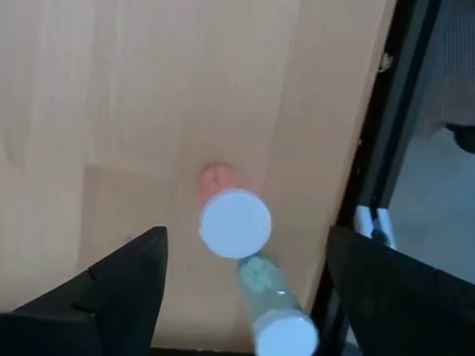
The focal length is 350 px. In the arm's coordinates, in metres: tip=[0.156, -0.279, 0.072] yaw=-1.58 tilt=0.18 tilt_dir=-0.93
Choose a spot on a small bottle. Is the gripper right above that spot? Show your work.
Small bottle: at (282, 326)
Where the gripper would land: (234, 225)
Offset right in the image ≈ 0.021 m
Offset up in the image ≈ -0.048 m
Image right, in the arm's axes = (cos(yaw), sin(yaw)) = (cos(-1.58), sin(-1.58)) = (-0.009, -1.000)
Image up, in the arm's axes = (-sin(yaw), cos(yaw)) = (1.000, -0.009)
Move = offset right · image right + offset up · image up = 0.021 · (-0.009, -1.000) + (-0.048) · (1.000, -0.009) = (-0.048, -0.021) m
New position = tip + move = (0.156, -0.279) + (-0.048, -0.021) = (0.108, -0.300) m
Distance to move = √((-0.048)² + (-0.021)²) = 0.052 m
Lined up (within 0.02 m)? 0.052 ≥ 0.02, so no
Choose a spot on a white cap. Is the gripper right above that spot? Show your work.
White cap: at (235, 233)
Where the gripper would land: (234, 225)
Offset right in the image ≈ 0.000 m
Offset up in the image ≈ -0.003 m
Image right, in the arm's axes = (cos(yaw), sin(yaw)) = (cos(-1.58), sin(-1.58)) = (-0.009, -1.000)
Image up, in the arm's axes = (-sin(yaw), cos(yaw)) = (1.000, -0.009)
Move = offset right · image right + offset up · image up = 0.000 · (-0.009, -1.000) + (-0.003) · (1.000, -0.009) = (-0.003, 0.000) m
New position = tip + move = (0.156, -0.279) + (-0.003, 0.000) = (0.153, -0.279) m
Distance to move = √((-0.003)² + 0.000²) = 0.003 m
Lined up (within 0.02 m)? 0.003 < 0.02, so yes
